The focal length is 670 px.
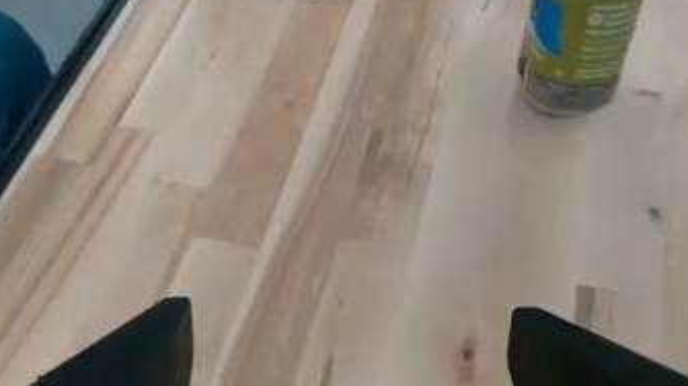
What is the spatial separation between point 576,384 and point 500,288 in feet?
0.955

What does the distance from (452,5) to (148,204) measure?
0.272 m

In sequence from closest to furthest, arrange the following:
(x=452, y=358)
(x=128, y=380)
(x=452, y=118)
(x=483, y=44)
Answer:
(x=128, y=380) → (x=452, y=358) → (x=452, y=118) → (x=483, y=44)

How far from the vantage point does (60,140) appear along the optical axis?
0.454 m

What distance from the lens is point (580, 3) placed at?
31.0cm

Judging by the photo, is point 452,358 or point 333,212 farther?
point 333,212

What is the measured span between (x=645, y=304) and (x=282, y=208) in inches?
8.25

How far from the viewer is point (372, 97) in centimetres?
46.3

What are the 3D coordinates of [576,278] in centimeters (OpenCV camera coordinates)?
(12.6, 4.7, 37.4)

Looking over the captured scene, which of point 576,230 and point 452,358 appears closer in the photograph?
point 452,358

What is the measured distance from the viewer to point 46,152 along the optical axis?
0.448 metres

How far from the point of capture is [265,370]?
34.9 cm

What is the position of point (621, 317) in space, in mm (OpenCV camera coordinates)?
(145, 66, 359)

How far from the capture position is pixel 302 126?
45.1cm

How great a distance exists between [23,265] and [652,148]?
0.394 meters

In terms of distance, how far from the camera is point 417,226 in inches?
15.67

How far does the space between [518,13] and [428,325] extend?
26.3 cm

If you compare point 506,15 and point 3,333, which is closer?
point 3,333

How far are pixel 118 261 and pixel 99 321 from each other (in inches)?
1.56

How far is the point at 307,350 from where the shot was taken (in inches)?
13.99

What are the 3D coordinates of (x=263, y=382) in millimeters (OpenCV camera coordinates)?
(-43, 100, 345)

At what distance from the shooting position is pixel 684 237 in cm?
38.7

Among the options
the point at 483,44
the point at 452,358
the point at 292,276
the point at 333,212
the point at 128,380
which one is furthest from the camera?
the point at 483,44
